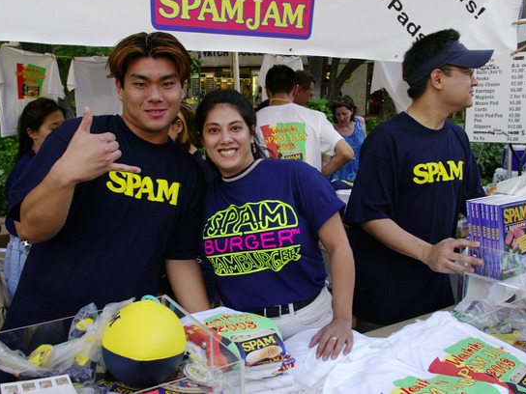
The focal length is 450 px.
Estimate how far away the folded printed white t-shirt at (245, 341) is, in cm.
117.6
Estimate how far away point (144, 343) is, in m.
0.904
